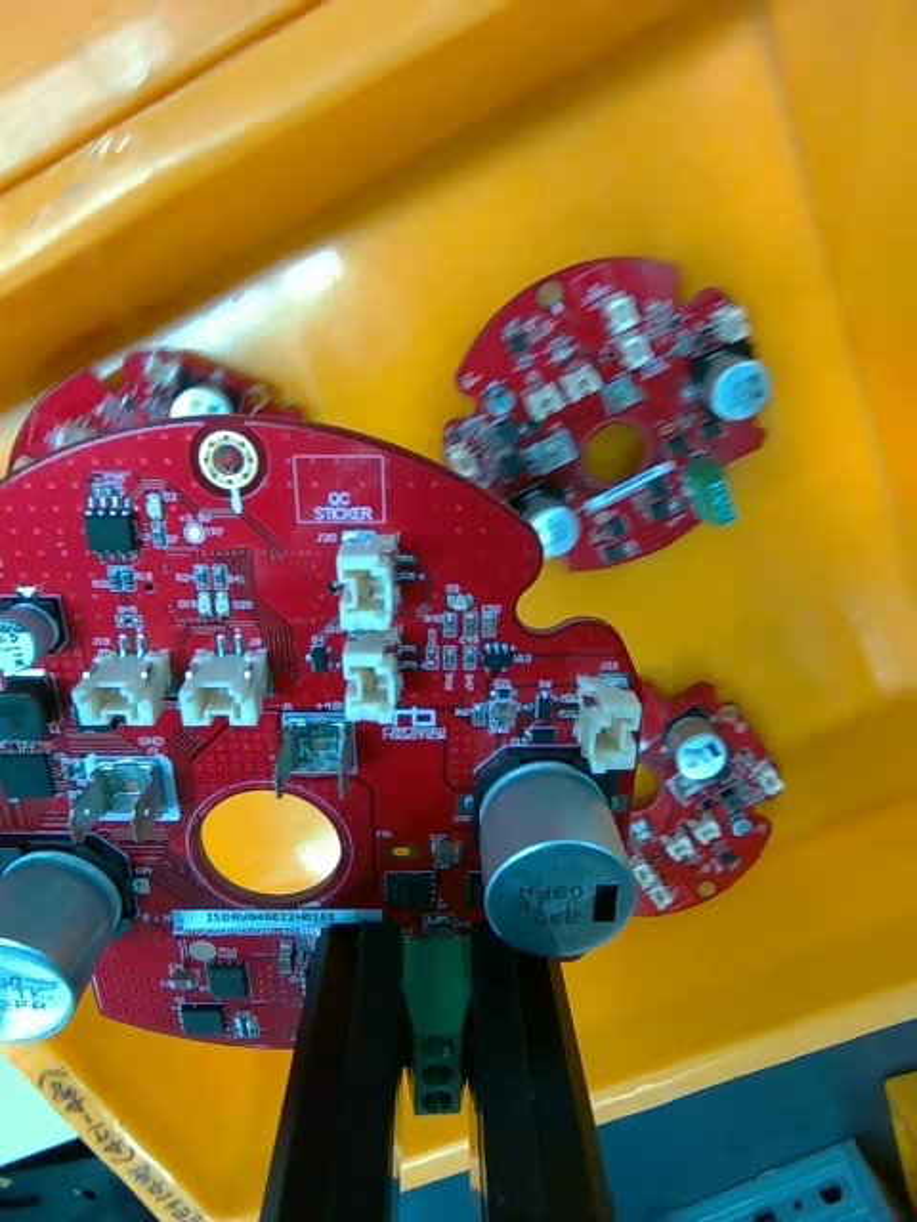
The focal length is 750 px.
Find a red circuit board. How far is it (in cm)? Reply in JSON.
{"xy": [558, 363], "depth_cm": 20.6}
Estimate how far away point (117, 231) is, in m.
0.149
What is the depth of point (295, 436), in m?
0.081
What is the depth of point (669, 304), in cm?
20.1
